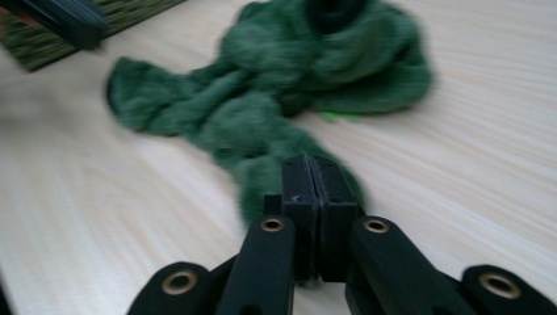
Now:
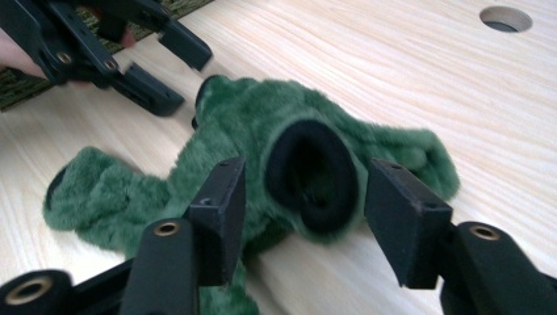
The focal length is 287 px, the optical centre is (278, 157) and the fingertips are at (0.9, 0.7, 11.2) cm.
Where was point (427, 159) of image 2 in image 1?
[395, 57]
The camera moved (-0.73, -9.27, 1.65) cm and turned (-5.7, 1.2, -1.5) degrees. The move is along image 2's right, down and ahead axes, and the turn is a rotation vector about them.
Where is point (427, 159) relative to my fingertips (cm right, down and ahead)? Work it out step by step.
Same point in image 1: (395, 57)
Lens distortion: small
With the camera's turn undone = (395, 57) rotated by (5.7, -1.2, 1.5) degrees = (396, 28)
Disparity in y = 28 - 159 = -131 px
Pixels from centre = 28 - 157 = -129 px
Depth = (focal length × move down - pixels from centre × move ahead) / disparity = (287 × (-9.27) - (-129) × 1.65) / (-131) = (-2660.49 - (-212.85)) / (-131) = -2447.64 / (-131) = 18.7 cm
Right of the camera = (x - centre x) × depth / focal length = (427 - 278) × 18.7 / 287 = 9.7 cm
Down from the camera = (y - centre y) × depth / focal length = (159 - 157) × 18.7 / 287 = 0.1 cm
Offset = (right, down, depth) - fingertips = (9.7, 0.1, 18.7) - (0.9, 0.7, 11.2) = (8.8, -0.6, 7.5) cm
Between the fingers? no
